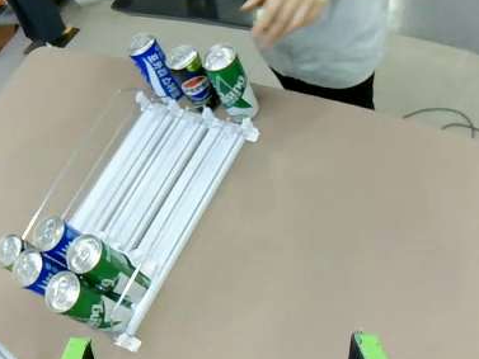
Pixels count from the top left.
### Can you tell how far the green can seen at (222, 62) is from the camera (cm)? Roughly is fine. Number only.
63

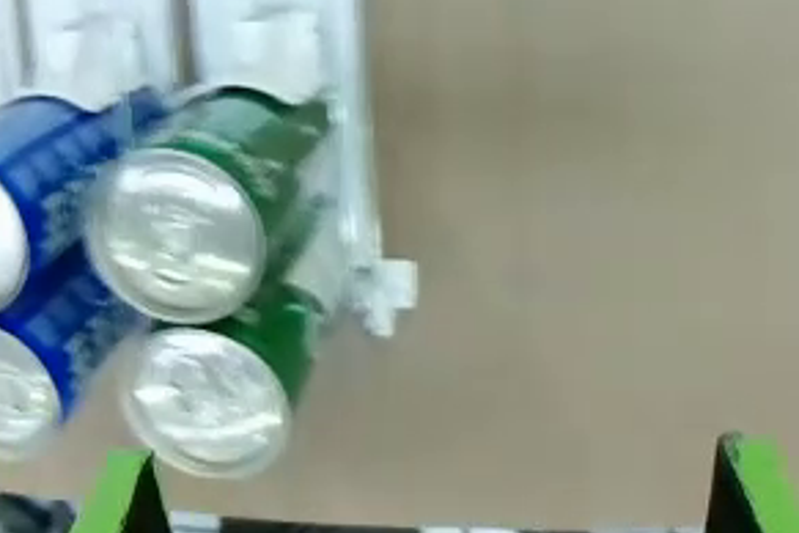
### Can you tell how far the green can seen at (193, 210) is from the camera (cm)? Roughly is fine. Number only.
27

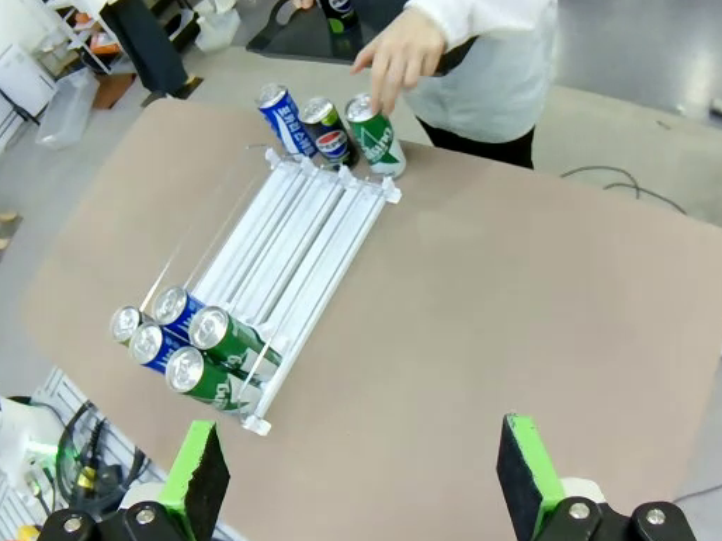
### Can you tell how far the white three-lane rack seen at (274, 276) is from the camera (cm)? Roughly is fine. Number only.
71

